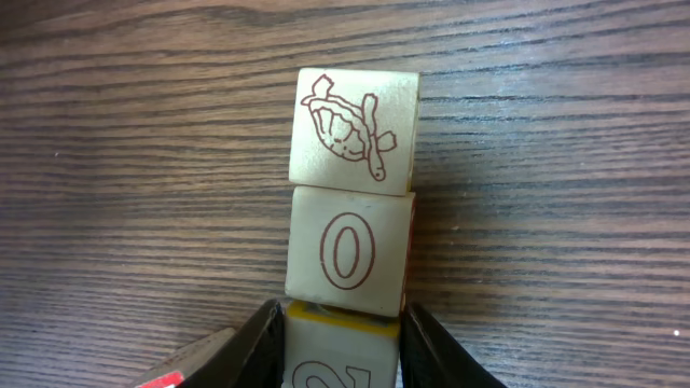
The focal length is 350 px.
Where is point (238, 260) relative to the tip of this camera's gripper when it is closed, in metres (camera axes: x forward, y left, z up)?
(0.034, 0.038, 0.010)

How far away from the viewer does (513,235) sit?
0.106 m

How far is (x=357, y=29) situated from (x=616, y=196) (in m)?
0.093

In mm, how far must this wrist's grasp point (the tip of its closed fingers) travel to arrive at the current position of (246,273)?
48

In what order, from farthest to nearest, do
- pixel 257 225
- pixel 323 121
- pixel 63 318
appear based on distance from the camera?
pixel 63 318 → pixel 257 225 → pixel 323 121

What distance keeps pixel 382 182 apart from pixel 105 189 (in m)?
0.119

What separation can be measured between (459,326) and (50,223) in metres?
0.169

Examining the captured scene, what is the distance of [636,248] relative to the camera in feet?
0.324

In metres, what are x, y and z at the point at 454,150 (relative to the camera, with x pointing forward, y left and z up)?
(0.109, -0.035, 0.013)

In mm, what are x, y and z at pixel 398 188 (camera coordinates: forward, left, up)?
(84, -13, 1)

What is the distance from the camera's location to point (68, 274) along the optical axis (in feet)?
0.483

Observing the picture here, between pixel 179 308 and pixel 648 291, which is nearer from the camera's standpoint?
pixel 648 291

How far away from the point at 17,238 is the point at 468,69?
0.643 ft

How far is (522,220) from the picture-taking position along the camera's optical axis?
10.5 cm

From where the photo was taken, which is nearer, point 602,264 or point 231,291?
point 602,264

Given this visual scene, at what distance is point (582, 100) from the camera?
10.0 centimetres

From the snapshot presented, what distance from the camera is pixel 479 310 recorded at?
110mm

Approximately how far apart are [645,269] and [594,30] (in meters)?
0.070

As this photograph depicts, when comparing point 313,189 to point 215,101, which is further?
point 215,101

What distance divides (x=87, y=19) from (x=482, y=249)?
0.171 meters

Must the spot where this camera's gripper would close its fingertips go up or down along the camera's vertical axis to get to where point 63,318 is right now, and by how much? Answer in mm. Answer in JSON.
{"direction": "down", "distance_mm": 19}

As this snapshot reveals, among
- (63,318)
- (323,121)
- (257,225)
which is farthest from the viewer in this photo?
(63,318)

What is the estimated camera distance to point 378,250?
85 mm

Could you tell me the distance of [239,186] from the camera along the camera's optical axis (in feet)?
0.415

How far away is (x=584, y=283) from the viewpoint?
0.336 feet

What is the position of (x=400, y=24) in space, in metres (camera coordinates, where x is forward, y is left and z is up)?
(0.110, -0.019, 0.053)

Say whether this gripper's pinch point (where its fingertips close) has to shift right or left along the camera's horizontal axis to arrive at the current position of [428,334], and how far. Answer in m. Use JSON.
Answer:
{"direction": "right", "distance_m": 0.018}
